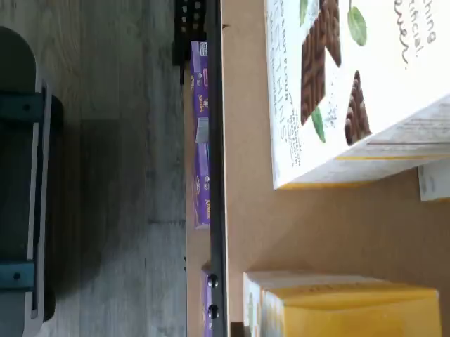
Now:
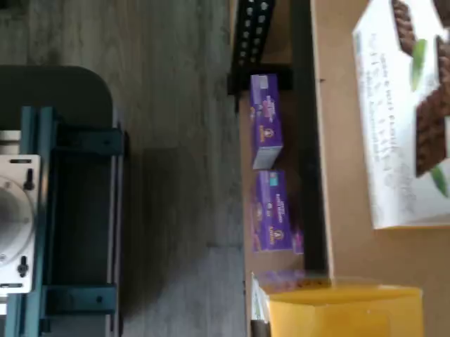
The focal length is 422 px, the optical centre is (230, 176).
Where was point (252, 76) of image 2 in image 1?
[192, 43]
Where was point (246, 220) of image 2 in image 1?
[188, 195]
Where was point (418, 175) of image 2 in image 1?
[302, 121]
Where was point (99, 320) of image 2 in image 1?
[19, 298]
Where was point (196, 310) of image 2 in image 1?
[136, 288]
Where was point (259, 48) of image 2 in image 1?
[200, 13]
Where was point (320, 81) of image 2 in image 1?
[224, 26]
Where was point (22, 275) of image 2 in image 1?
out of view
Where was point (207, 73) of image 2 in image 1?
[150, 41]
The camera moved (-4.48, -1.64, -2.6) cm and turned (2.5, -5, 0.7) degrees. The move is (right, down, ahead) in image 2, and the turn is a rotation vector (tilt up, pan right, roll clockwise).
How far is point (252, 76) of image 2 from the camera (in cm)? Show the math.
In image 1: (192, 43)
Lens distortion: small
With the camera's turn undone = (192, 43) rotated by (-2.5, 5, -0.7) degrees = (228, 64)
Disparity in x = 228 - 252 = -24 px
Pixels from centre = 228 - 230 = -2 px
Depth = (focal length × move right - pixels from centre × move ahead) / disparity = (422 × (-4.48) - (-2) × (-2.6)) / (-24) = (-1890.56 - 5.2) / (-24) = -1895.76 / (-24) = 79.0 cm
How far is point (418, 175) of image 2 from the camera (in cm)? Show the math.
In image 1: (302, 121)
Lens distortion: small
With the camera's turn undone = (302, 121) rotated by (-2.5, 5, -0.7) degrees = (340, 138)
Disparity in x = 340 - 418 = -78 px
Pixels from centre = 340 - 230 = 110 px
Depth = (focal length × move right - pixels from centre × move ahead) / disparity = (422 × (-4.48) - 110 × (-2.6)) / (-78) = (-1890.56 - (-286)) / (-78) = -1604.56 / (-78) = 20.6 cm
